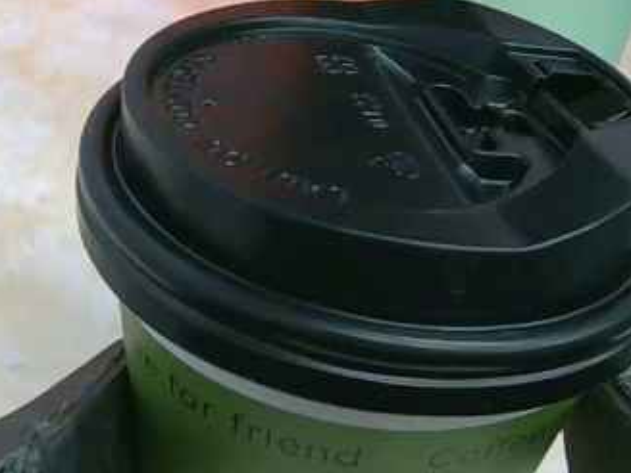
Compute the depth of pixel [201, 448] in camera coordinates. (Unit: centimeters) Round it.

Maybe 11 centimeters.

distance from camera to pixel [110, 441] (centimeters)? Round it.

12 centimeters.

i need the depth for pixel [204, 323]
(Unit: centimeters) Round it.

The camera is 9 centimeters from pixel [204, 323].

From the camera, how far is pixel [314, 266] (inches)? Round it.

4 inches, roughly.

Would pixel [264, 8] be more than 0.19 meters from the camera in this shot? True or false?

False.

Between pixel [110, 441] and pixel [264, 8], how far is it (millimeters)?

That's roughly 70 millimeters.

